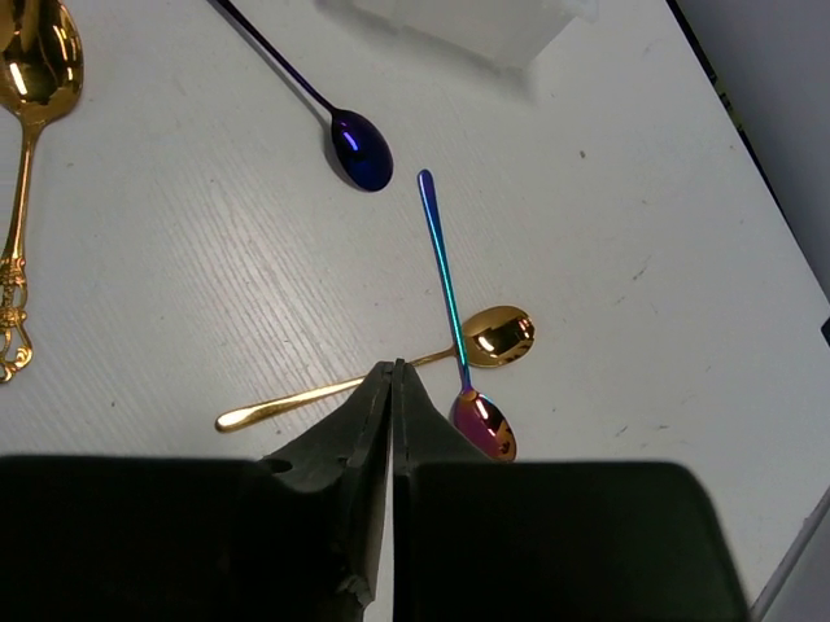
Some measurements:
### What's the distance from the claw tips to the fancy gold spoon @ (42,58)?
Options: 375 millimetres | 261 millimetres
261 millimetres

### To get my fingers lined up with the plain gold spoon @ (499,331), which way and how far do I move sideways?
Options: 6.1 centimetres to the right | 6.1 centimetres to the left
6.1 centimetres to the right

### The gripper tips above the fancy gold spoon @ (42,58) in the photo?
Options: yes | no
no

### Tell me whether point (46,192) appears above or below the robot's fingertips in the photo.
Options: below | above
above

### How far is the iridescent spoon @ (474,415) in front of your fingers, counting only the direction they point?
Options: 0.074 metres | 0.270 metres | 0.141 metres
0.074 metres

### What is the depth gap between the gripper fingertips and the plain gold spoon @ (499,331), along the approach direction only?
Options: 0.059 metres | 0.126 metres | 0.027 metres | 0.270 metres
0.126 metres

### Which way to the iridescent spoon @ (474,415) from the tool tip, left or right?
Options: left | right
right

